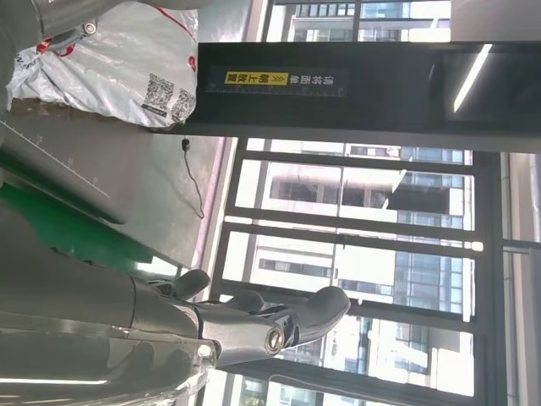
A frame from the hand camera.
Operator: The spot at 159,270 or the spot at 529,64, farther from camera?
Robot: The spot at 159,270.
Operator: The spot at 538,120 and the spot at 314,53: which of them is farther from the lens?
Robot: The spot at 314,53.
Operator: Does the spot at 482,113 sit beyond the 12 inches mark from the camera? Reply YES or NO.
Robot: YES.
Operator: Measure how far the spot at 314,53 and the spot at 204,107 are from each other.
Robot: 6.5 inches.
